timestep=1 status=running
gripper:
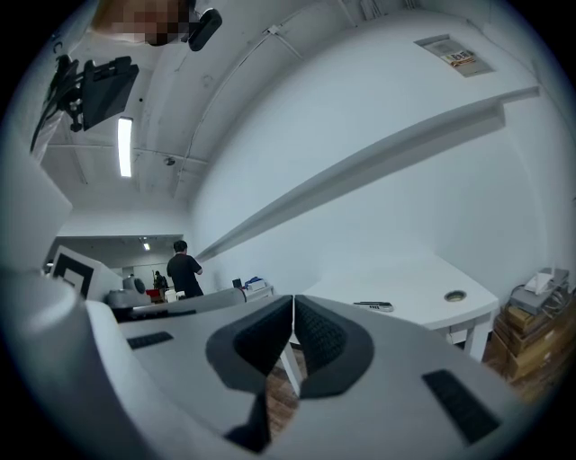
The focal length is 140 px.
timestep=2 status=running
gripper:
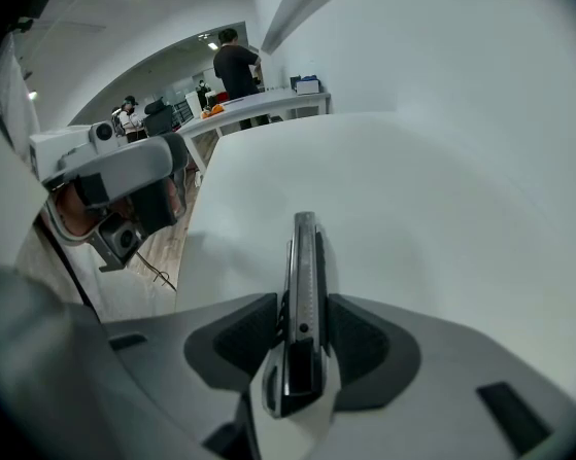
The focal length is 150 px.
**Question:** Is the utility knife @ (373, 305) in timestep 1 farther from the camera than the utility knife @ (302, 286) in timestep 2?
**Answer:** Yes

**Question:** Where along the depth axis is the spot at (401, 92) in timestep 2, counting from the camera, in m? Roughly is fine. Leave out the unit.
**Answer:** 0.3

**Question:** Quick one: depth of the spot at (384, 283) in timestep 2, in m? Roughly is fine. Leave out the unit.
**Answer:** 0.1

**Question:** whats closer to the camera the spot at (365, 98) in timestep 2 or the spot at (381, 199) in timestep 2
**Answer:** spot at (381, 199) in timestep 2

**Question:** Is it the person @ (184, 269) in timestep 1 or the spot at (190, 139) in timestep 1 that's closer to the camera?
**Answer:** person @ (184, 269) in timestep 1

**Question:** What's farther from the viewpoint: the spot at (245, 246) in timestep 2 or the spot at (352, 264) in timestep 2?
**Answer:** spot at (245, 246) in timestep 2

